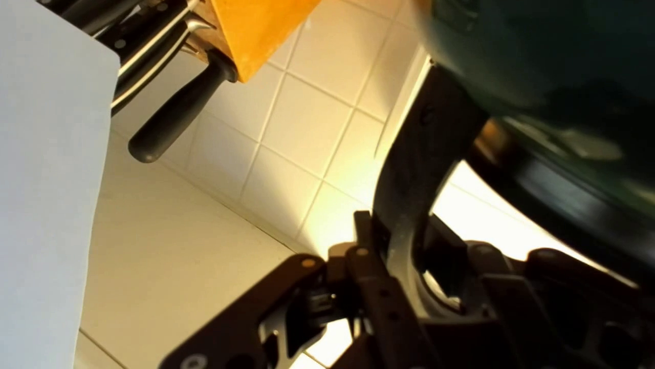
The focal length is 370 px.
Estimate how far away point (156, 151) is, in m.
0.287
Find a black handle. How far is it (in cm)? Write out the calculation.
Position in the image: (178, 111)
Endpoints: (138, 160), (228, 58)
Span in the image = sqrt((228 - 138)^2 + (160 - 58)^2) = 136 px
Actual span ≈ 11.3 cm
Distance from the camera = focal length * actual span / span in the image = 370 * 11.3 / 136 = 30.7 cm
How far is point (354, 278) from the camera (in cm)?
11.1
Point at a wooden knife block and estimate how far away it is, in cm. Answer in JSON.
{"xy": [256, 23], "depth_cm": 32.0}
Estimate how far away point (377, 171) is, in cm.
52.1
